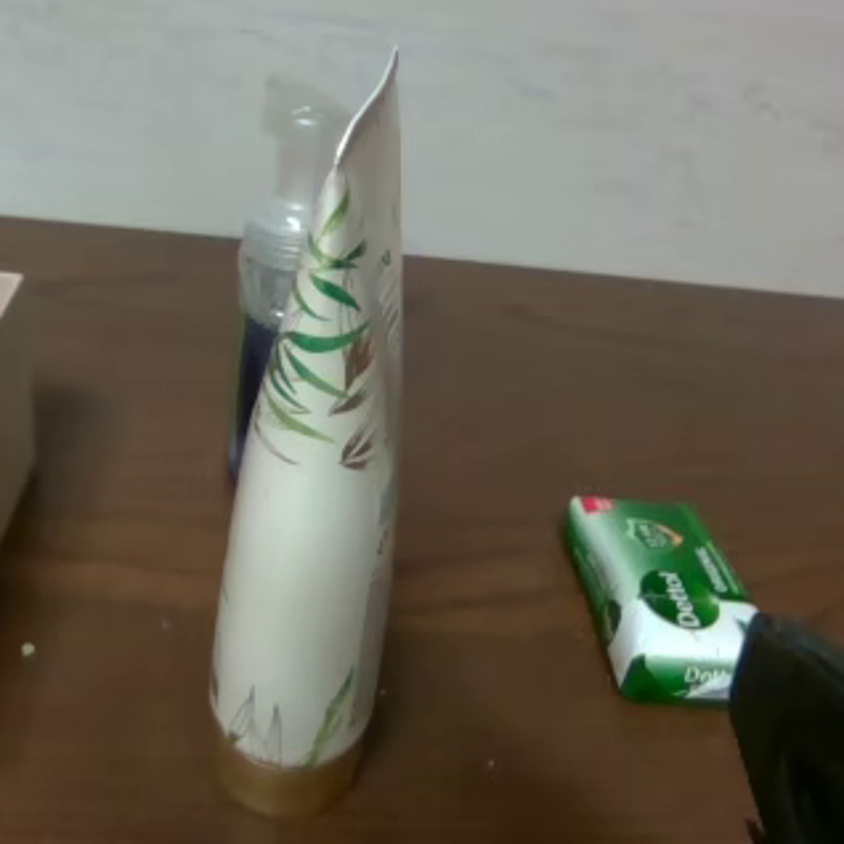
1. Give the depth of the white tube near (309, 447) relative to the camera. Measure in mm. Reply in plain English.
Measured from the camera, the white tube near (309, 447) is 201 mm away.
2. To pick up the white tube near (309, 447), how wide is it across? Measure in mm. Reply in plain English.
From the image, the width of the white tube near (309, 447) is estimated at 35 mm.
